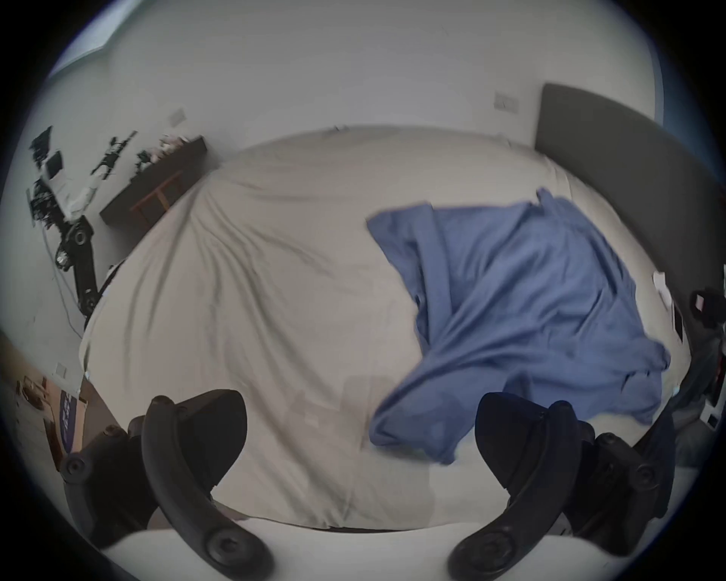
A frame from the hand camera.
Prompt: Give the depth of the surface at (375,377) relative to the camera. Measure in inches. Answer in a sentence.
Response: The surface at (375,377) sits 8.5 in from the camera.

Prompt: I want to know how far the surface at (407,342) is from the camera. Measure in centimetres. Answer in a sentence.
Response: The surface at (407,342) lies at roughly 23.6 cm from the camera.

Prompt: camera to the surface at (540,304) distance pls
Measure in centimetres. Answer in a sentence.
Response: The surface at (540,304) appears at a camera distance of 24.3 cm.

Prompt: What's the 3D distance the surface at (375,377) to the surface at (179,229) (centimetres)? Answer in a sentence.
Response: Measured in 3D, the distance from the surface at (375,377) to the surface at (179,229) is 70.9 cm.

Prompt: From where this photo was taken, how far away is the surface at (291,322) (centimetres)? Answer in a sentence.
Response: From the lens, the surface at (291,322) is about 26.8 cm away.

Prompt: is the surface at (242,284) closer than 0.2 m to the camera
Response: No

